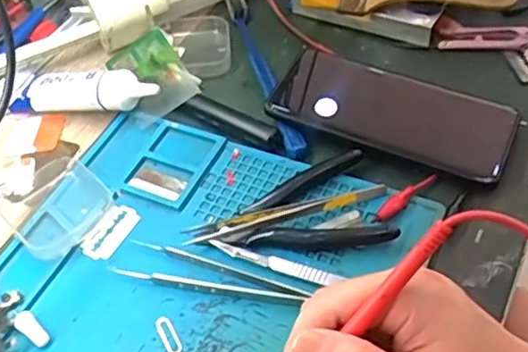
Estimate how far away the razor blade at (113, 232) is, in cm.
41.6
